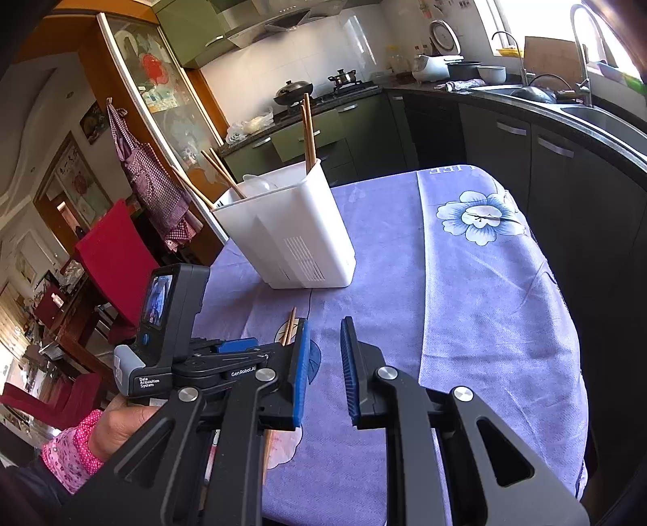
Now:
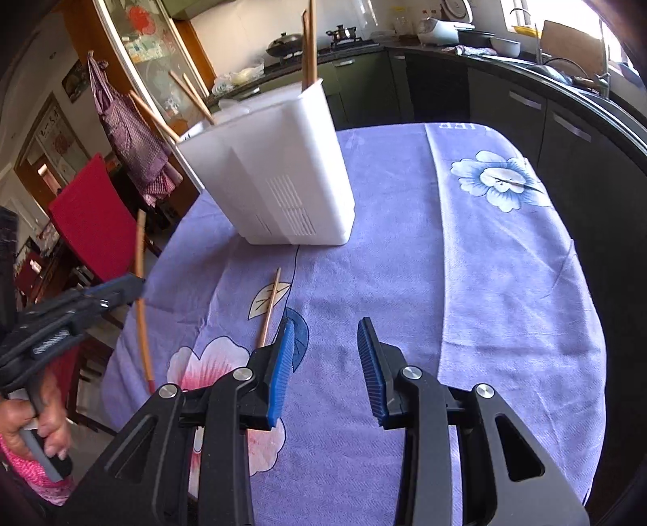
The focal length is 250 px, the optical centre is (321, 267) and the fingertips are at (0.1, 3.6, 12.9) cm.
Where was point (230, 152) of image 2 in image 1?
[255, 219]
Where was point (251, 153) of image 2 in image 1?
[271, 220]
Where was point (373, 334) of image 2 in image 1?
[353, 335]
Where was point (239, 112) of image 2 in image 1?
[260, 186]
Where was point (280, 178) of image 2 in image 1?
[295, 238]
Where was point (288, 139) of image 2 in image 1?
[298, 211]
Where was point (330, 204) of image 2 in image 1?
[334, 256]
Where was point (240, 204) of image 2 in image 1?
[264, 257]
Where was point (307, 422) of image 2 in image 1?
[319, 421]
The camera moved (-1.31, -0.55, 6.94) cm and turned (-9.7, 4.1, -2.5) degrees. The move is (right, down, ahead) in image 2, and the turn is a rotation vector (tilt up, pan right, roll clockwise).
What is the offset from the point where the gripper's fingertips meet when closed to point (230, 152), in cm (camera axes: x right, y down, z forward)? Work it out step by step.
Match in image 1: (255, 219)
Lens distortion: too large to triangulate
Depth by eye ≈ 18.4 cm
Right of the camera ≈ -7.7 cm
Down from the camera ≈ -9.7 cm
Offset = (right, down, depth) - fingertips = (-7.7, -9.7, 18.4) - (0.1, 3.6, 12.9) = (-7.8, -13.3, 5.5) cm
Would the fingertips close on that exact spot? no
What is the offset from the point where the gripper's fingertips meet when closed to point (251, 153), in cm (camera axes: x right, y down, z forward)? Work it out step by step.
Match in image 1: (271, 220)
Lens distortion: too large to triangulate
Depth by eye ≈ 18.2 cm
Right of the camera ≈ -5.7 cm
Down from the camera ≈ -9.2 cm
Offset = (right, down, depth) - fingertips = (-5.7, -9.2, 18.2) - (0.1, 3.6, 12.9) = (-5.8, -12.8, 5.3) cm
Would the fingertips close on that exact spot? no
